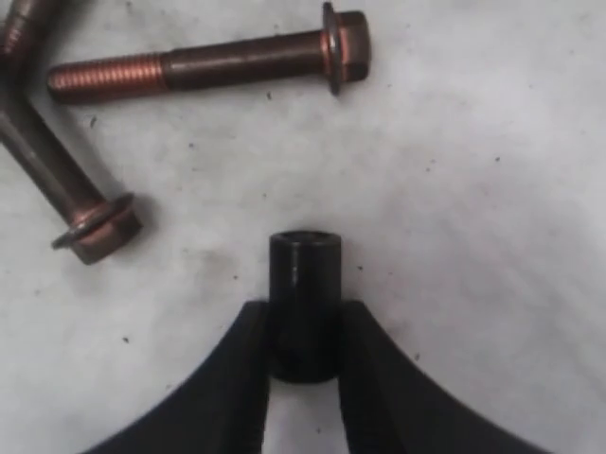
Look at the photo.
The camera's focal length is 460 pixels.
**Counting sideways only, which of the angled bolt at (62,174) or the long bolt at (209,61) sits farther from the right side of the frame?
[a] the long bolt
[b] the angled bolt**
b

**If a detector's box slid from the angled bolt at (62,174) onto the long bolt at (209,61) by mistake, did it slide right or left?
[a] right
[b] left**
a

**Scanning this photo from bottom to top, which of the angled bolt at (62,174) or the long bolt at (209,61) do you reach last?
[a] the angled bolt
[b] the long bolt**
b

